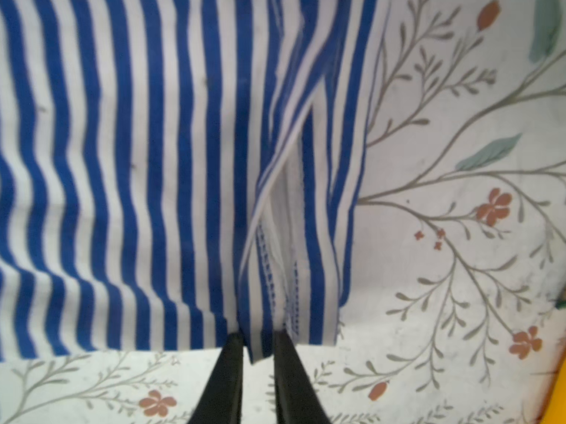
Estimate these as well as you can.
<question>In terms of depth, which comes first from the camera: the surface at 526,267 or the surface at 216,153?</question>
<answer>The surface at 216,153.</answer>
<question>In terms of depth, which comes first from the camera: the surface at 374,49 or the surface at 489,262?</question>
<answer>The surface at 374,49.</answer>
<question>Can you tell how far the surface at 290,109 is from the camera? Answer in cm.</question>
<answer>8cm.</answer>
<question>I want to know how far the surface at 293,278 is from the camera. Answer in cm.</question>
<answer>10cm.</answer>
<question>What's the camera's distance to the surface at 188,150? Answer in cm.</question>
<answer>8cm.</answer>
